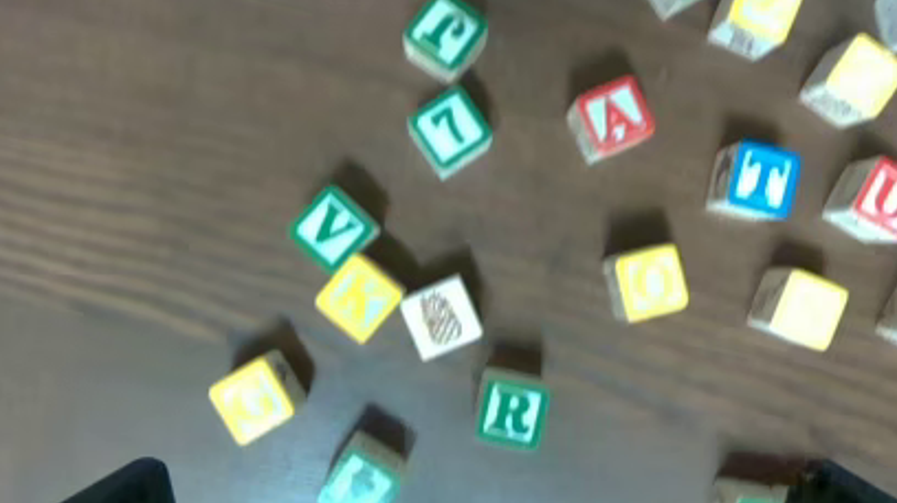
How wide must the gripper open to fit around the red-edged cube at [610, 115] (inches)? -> About 1.4 inches.
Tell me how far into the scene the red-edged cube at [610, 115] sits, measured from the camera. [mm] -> About 336 millimetres from the camera.
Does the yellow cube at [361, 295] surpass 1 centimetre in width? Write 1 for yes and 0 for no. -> 1
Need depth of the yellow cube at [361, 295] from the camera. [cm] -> About 33.0 centimetres.
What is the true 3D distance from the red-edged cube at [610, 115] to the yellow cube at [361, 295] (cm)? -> That's roughly 14.3 centimetres.
